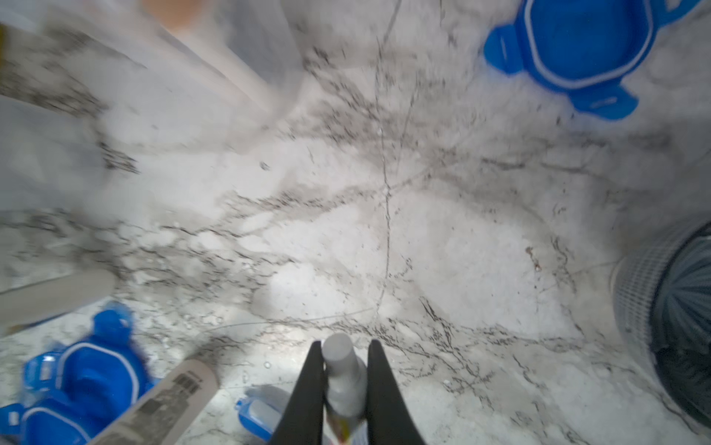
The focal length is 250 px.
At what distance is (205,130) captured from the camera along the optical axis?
207 millimetres

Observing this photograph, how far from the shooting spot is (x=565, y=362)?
19.0 centimetres

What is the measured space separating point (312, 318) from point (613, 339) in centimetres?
22.9

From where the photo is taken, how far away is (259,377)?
213mm

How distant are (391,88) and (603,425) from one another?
11.37 inches

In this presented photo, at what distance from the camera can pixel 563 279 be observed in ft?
0.616

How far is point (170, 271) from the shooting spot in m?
0.215

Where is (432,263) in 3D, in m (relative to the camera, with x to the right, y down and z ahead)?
(0.068, 0.035, 0.196)

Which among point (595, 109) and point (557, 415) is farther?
point (557, 415)

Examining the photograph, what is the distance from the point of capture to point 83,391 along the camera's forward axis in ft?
0.731

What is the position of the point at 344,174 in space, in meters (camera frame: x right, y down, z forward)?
(-0.002, -0.031, 0.198)

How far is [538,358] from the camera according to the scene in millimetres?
192

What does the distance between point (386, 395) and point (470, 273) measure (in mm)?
153

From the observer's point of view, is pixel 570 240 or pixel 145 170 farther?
pixel 145 170

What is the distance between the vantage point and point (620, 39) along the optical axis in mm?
170

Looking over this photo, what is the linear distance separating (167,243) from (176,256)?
14 mm
